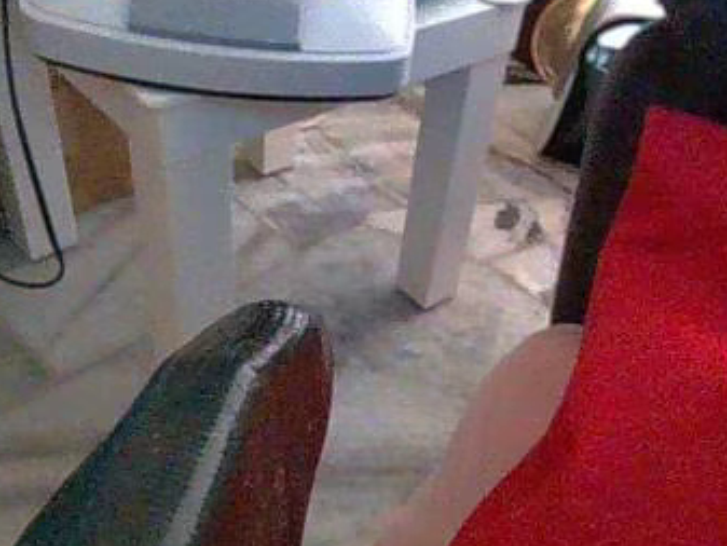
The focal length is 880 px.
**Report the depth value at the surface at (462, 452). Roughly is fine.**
0.49m

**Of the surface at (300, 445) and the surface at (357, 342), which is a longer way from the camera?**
the surface at (357, 342)

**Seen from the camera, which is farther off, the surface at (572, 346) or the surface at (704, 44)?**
the surface at (572, 346)

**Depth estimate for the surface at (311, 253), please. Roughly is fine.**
0.95m

